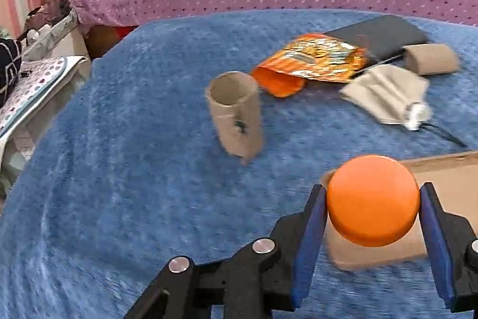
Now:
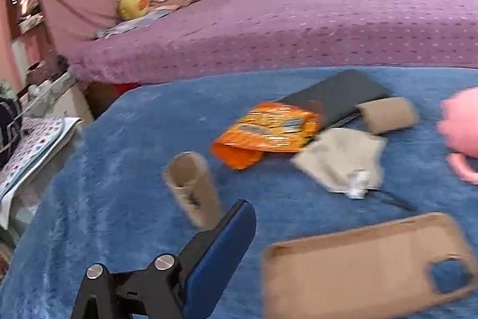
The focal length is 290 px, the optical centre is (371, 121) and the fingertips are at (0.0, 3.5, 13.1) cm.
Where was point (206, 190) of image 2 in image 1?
[253, 112]
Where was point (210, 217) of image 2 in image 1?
[254, 144]
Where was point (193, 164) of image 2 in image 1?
[241, 82]
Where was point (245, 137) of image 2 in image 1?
[291, 64]
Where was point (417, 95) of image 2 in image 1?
[454, 47]
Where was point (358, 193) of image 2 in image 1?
[414, 125]
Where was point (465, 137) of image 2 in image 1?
out of view
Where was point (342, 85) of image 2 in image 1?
[383, 27]
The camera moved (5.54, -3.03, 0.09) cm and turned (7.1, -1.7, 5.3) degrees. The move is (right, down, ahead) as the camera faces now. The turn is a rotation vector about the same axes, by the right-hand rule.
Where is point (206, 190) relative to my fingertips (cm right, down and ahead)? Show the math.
Match in image 1: (253, 112)
Lens distortion: too large to triangulate
Depth ≈ 20.5 cm
Right of the camera ≈ -13.6 cm
Down from the camera ≈ 5.7 cm
Offset = (right, down, depth) - fingertips = (-13.6, 5.7, 20.5) - (0.0, 3.5, 13.1) = (-13.6, 2.2, 7.4) cm
Between the fingers? no
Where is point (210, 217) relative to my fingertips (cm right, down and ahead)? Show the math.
Match in image 1: (254, 144)
Lens distortion: too large to triangulate
Depth ≈ 21.0 cm
Right of the camera ≈ -13.8 cm
Down from the camera ≈ 8.2 cm
Offset = (right, down, depth) - fingertips = (-13.8, 8.2, 21.0) - (0.0, 3.5, 13.1) = (-13.8, 4.7, 7.9) cm
Between the fingers? no
